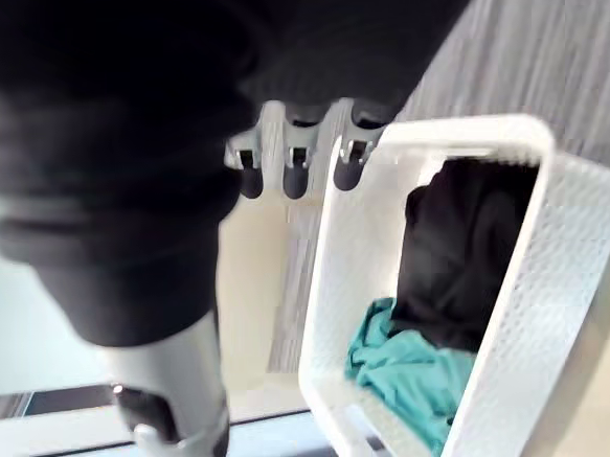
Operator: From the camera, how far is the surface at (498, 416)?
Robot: 26 centimeters.
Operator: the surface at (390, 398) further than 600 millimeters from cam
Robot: No.
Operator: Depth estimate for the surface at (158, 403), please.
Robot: 6 centimeters.
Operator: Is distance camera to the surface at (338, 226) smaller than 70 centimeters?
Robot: Yes.
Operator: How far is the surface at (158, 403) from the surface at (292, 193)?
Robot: 15 centimeters.
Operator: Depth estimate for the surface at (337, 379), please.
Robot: 47 centimeters.
